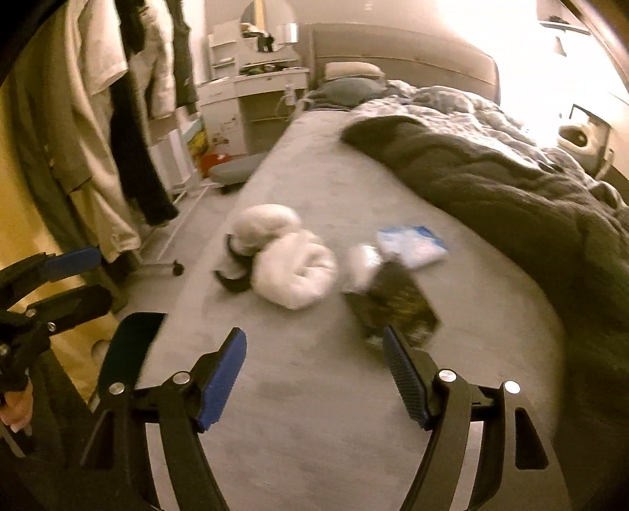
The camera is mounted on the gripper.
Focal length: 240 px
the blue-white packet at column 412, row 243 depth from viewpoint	242 millimeters
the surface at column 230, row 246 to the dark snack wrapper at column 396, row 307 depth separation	80 millimeters
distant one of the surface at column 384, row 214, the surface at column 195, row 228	the surface at column 195, row 228
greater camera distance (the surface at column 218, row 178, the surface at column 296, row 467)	the surface at column 218, row 178
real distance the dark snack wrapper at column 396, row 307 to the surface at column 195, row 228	1135 millimeters
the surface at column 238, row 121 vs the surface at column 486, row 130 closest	the surface at column 486, row 130
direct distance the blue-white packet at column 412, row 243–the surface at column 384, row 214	84 millimeters
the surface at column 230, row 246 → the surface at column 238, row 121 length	1583 millimeters
